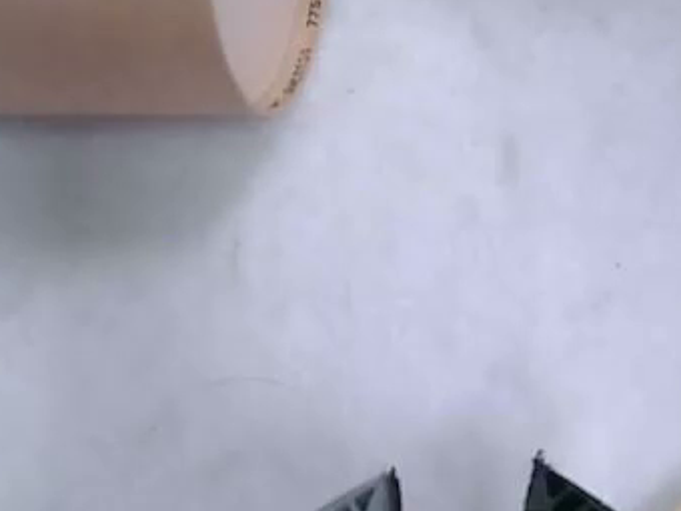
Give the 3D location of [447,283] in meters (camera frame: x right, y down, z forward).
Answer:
(0.019, 0.005, 0.158)

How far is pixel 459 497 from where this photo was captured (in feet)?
0.485

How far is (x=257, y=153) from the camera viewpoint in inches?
6.90

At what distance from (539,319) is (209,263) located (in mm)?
64

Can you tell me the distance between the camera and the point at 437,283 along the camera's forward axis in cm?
15.8

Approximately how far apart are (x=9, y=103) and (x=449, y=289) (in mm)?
75

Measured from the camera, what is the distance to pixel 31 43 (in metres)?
0.133

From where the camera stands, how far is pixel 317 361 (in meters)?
0.163

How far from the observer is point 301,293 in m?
0.167

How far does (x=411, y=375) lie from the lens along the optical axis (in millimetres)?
156

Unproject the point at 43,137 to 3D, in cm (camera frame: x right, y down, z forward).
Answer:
(-5.9, -2.3, 19.4)

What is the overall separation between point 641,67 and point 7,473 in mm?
139

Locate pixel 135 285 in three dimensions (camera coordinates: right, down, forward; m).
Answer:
(-0.038, 0.006, 0.177)

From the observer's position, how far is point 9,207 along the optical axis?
193 mm

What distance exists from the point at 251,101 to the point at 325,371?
49mm

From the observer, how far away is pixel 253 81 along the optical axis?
144 millimetres

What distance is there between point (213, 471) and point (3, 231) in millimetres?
67

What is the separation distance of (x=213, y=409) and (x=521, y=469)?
0.058 m
